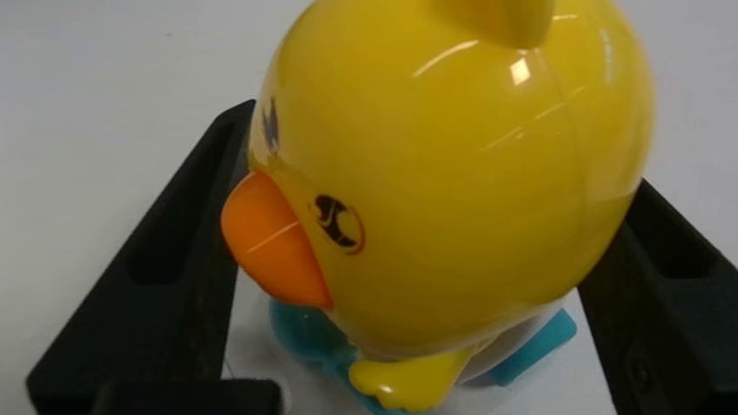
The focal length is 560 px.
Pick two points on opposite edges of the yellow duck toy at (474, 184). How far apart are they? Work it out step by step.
Real size ≈ 5.0 cm
Endpoints: (308, 8), (571, 288)
Size in pixels = sqrt((571 - 308)^2 + (288 - 8)^2) = 384 px
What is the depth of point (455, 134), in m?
0.06
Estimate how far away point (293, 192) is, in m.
0.07
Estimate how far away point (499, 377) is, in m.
0.14
